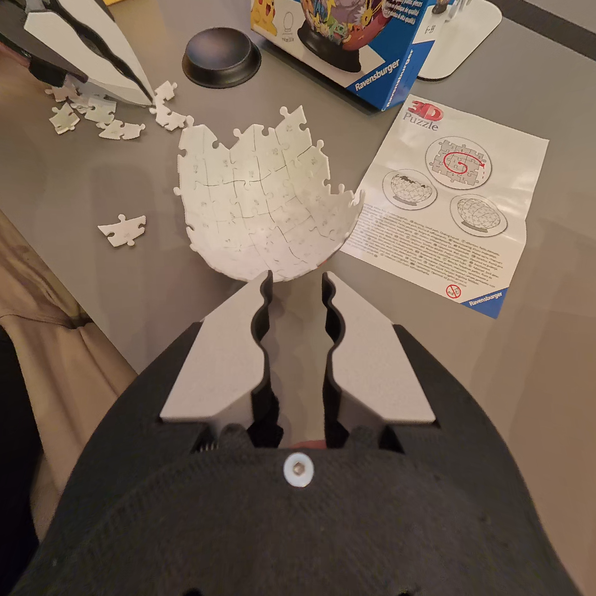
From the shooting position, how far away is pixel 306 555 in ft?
0.130

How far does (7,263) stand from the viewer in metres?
0.244

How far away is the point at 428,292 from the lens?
0.208m

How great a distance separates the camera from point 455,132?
25.8 cm

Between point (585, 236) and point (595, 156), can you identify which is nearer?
point (585, 236)

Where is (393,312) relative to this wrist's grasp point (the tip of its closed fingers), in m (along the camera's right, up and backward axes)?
(0.077, -0.026, -0.051)

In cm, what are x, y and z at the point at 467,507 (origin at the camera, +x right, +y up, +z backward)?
(3.0, -3.8, -4.5)

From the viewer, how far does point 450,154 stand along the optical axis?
25.0 cm

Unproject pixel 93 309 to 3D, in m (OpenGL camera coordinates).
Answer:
(-0.168, -0.009, -0.205)

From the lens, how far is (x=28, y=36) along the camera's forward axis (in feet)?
0.632

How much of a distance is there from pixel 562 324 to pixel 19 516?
402 millimetres

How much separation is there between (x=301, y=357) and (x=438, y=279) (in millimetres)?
132

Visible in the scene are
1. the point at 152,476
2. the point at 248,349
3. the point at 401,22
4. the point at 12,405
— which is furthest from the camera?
the point at 401,22

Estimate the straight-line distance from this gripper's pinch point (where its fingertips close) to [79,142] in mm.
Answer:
288

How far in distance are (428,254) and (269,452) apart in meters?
0.216

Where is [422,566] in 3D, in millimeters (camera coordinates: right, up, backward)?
(19, -42, -39)

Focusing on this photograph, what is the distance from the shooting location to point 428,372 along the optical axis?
0.247 ft

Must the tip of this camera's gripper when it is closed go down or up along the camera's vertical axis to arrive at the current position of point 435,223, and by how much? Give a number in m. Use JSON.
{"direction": "up", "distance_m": 0.052}

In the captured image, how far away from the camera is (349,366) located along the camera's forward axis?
0.252 feet

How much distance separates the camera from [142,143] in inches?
10.11

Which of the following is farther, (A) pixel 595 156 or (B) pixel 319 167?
(A) pixel 595 156

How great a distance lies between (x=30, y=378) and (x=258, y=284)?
0.213 metres

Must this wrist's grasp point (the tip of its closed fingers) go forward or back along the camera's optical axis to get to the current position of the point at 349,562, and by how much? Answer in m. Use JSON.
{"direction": "back", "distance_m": 0.114}

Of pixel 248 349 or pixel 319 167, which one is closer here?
pixel 248 349

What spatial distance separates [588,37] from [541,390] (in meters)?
0.435

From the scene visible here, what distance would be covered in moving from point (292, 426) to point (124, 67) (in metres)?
0.362

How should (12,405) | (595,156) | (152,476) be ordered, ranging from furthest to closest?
(595,156) > (12,405) > (152,476)
